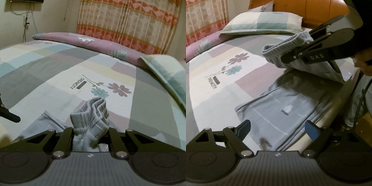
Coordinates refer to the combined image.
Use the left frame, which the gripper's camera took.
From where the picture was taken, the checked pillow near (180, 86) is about 50 cm away.
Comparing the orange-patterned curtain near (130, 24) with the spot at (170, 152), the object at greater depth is the orange-patterned curtain near (130, 24).
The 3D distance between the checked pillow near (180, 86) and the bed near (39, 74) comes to 79 cm.
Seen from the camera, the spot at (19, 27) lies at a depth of 116 cm.
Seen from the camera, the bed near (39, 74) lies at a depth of 44 cm.
